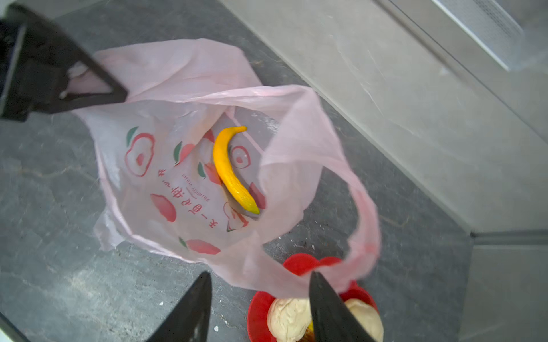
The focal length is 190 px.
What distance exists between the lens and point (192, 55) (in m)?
0.272

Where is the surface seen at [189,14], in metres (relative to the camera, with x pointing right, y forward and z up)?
(-0.195, 0.520, 0.398)

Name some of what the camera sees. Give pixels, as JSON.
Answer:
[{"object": "loop handle", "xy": [364, 236]}]

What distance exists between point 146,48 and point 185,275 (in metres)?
0.329

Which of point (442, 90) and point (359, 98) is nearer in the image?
point (442, 90)

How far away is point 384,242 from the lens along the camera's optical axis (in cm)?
46.0

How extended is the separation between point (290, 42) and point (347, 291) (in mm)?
588

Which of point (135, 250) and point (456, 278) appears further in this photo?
point (456, 278)

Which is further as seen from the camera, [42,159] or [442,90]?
[442,90]

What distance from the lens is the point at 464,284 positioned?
48.5cm

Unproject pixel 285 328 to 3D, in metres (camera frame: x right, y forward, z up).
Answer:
(0.037, 0.297, -0.229)

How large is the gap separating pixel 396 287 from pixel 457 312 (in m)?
0.174

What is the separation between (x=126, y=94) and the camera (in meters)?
0.228

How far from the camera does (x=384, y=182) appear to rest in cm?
51.9

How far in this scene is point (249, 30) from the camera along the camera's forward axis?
22.02 inches

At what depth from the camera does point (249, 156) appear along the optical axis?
1.427 feet

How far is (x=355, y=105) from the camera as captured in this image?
1.789 feet

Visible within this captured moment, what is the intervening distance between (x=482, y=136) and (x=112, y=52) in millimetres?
687
